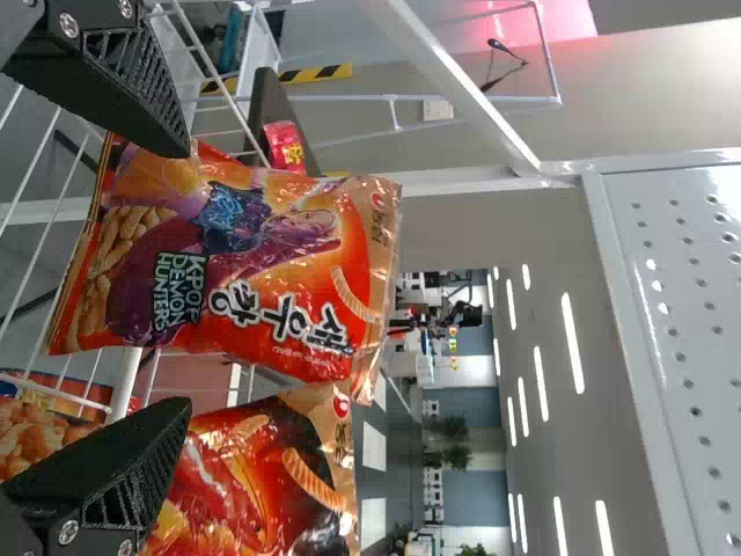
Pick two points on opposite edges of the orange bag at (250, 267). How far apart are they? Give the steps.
Actual span ≈ 20.9 cm
Opposite edges: (79, 241), (391, 290)
Span in pixels = sqrt((391 - 79)^2 + (290 - 241)^2) = 316 px
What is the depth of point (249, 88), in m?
1.646
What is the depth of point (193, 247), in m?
0.273
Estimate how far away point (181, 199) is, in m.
0.283
